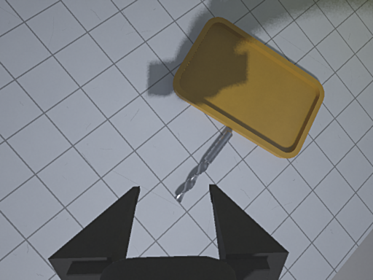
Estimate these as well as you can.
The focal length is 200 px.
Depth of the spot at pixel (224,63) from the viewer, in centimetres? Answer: about 27.5 centimetres
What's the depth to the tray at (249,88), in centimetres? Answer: about 27.8 centimetres
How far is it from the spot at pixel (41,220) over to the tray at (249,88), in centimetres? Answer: about 30.0 centimetres
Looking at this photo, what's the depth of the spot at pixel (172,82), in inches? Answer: about 10.4 inches
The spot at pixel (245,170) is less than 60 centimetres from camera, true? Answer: yes
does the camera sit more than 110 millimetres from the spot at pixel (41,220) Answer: yes
